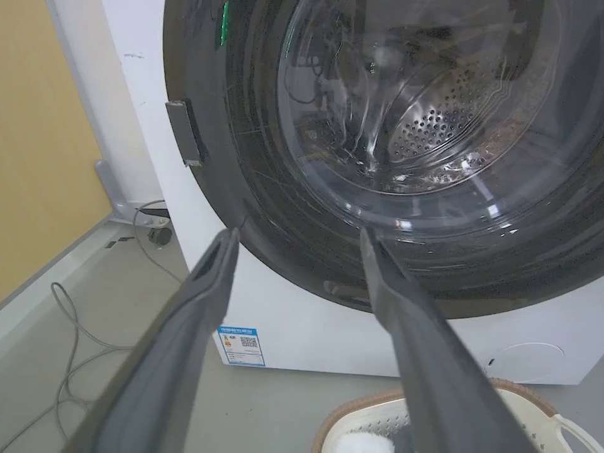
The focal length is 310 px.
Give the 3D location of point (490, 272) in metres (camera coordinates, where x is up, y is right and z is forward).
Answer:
(-0.051, 0.207, 0.333)

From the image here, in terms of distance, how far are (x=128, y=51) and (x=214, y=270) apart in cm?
29.7

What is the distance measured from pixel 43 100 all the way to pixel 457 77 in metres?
0.929

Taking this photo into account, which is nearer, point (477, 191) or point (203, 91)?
point (203, 91)

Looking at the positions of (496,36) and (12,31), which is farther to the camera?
(12,31)

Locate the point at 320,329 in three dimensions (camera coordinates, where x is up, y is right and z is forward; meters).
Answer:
(-0.157, 0.027, 0.469)

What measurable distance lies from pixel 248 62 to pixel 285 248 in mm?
193

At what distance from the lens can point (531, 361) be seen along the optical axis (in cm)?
44.9

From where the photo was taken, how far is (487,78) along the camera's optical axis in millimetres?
286

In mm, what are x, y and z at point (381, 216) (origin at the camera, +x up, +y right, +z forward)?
(12, 95, 369)

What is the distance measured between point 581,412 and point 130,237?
3.867ft

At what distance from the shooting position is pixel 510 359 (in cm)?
45.2

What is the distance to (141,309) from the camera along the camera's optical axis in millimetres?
745

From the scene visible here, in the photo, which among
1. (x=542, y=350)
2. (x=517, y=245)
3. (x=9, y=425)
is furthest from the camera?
(x=9, y=425)

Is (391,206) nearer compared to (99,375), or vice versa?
(391,206)

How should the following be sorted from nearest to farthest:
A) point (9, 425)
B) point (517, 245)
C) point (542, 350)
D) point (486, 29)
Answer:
point (486, 29) < point (517, 245) < point (542, 350) < point (9, 425)

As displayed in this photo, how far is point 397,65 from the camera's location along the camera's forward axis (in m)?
0.292

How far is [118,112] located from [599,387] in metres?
1.260

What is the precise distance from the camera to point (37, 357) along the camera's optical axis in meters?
0.653

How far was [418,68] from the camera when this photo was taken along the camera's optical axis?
0.956ft

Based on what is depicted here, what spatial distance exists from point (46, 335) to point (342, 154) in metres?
0.806

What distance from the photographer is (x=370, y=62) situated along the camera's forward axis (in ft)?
0.957

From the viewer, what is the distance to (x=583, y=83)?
0.855 feet
